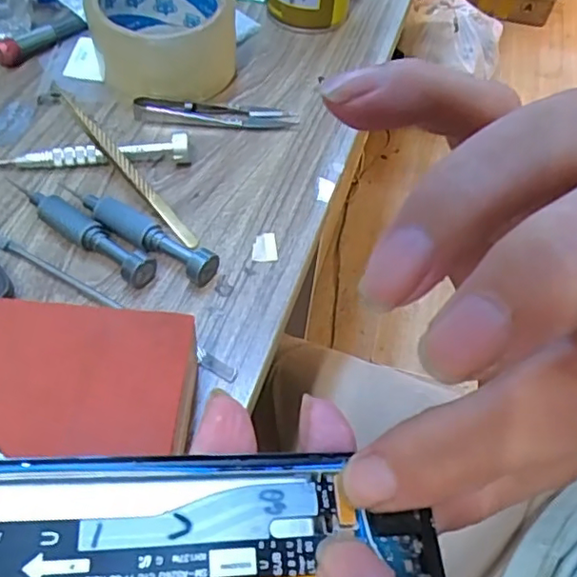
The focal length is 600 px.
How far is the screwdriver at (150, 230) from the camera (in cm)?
31.7
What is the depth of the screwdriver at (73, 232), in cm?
31.6
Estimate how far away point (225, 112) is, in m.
0.387
